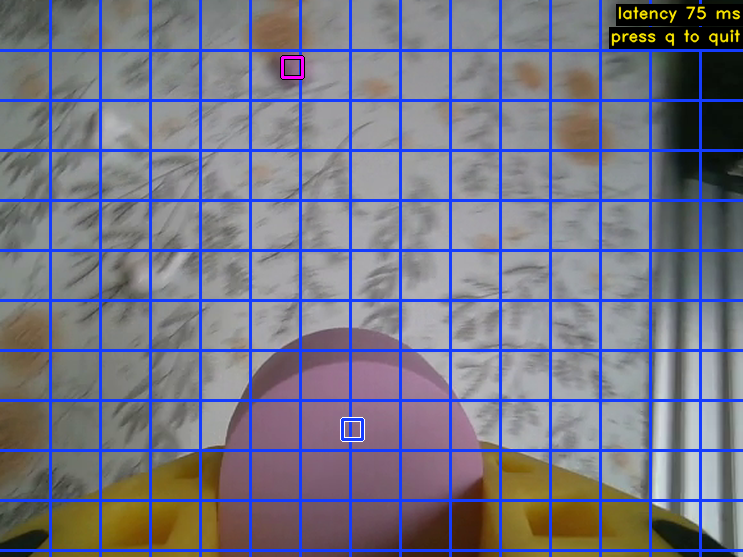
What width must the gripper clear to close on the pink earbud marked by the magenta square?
Around 19 millimetres, I'd say.

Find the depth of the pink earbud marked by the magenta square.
About 288 millimetres from the camera.

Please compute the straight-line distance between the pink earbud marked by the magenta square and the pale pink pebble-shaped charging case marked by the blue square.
Approximately 264 millimetres.

